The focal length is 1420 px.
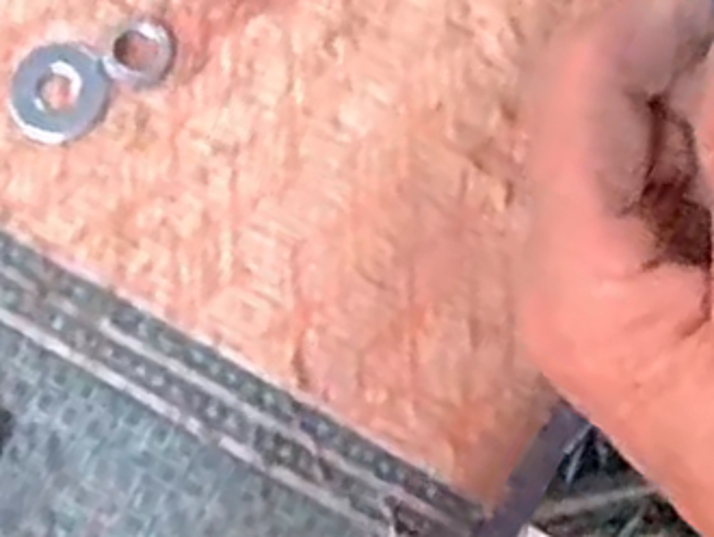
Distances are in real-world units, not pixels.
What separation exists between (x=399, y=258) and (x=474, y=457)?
4.1cm

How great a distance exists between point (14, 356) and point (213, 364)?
3.6 centimetres

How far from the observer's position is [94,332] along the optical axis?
25.4cm

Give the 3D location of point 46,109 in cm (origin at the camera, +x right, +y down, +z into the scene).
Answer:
(-5.8, -3.0, 26.1)

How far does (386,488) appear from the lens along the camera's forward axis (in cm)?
26.1

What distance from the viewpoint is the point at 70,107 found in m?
0.26

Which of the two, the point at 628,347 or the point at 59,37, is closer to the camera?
the point at 628,347

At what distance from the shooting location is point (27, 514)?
0.814 ft

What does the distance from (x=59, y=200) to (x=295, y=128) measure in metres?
0.04

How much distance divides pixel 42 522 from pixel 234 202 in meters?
0.07

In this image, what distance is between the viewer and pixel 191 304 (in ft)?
0.83

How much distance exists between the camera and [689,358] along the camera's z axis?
23.0cm

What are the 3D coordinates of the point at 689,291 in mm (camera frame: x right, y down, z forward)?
(54, 4, 234)

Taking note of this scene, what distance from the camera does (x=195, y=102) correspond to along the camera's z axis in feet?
0.85

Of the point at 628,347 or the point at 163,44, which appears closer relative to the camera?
the point at 628,347

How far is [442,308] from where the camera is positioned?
0.26 metres

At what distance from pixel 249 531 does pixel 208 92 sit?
0.260ft

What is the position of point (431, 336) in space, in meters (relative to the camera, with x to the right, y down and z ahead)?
(0.014, 0.012, 0.262)

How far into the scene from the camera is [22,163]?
260 mm

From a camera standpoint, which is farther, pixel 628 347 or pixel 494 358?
pixel 494 358

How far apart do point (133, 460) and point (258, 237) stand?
45 millimetres
